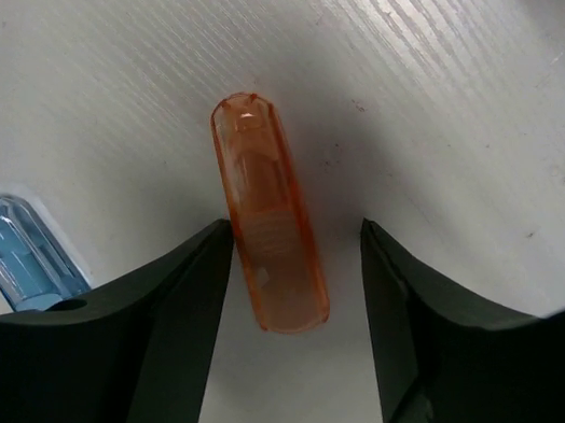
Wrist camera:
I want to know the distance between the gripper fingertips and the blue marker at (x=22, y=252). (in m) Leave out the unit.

0.095

